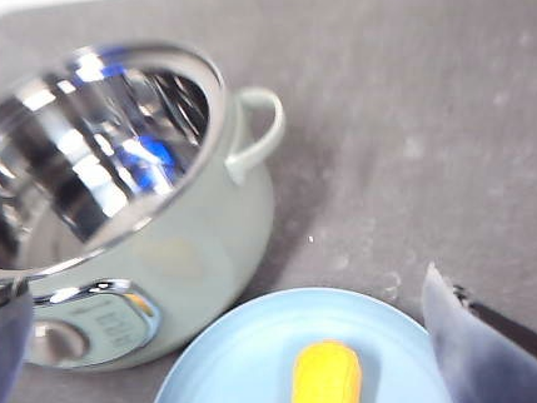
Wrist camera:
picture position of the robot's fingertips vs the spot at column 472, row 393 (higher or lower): higher
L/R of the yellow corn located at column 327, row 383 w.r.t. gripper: right
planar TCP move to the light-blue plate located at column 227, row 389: 0.3 cm left; 19.4 cm down
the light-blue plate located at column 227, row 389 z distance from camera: 38.1 cm
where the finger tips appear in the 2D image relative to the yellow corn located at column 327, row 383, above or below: above
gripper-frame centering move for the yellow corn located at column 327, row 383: 5.5 cm right; 15.3 cm down
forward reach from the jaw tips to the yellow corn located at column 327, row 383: 14.8 cm
